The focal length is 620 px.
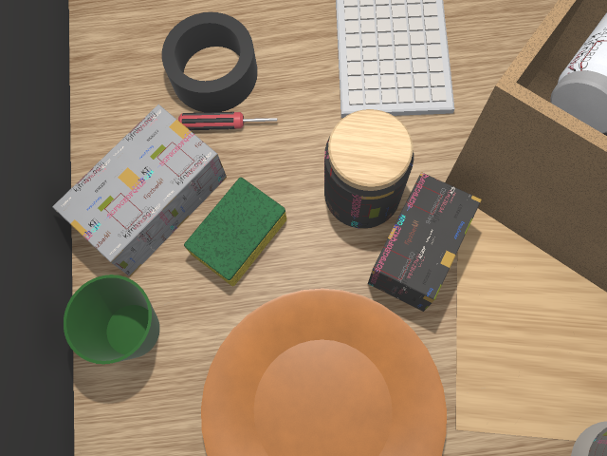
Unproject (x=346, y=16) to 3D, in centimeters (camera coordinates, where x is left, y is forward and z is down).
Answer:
(-5.2, 75.2, -25.5)

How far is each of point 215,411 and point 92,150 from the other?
0.336m

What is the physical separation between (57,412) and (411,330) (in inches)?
14.20

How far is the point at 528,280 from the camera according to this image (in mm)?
668

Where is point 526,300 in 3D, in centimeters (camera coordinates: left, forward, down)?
(-23.6, 66.1, 7.7)

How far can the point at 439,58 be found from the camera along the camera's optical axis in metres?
0.735

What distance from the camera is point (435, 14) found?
74.9 cm

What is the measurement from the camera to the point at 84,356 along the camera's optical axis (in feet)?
1.891

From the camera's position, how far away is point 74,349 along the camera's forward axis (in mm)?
579

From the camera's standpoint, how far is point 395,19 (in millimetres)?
749

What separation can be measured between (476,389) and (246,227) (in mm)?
290

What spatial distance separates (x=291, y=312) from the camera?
652 millimetres

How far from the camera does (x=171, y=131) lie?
657 millimetres

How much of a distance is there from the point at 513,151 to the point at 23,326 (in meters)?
0.464

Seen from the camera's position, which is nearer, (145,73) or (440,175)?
(440,175)

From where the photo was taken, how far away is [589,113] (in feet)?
1.677

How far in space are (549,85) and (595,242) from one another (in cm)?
22.8

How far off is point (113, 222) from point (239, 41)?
25.4 cm

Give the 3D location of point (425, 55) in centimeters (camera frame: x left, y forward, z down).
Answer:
(-14.3, 73.3, -20.2)
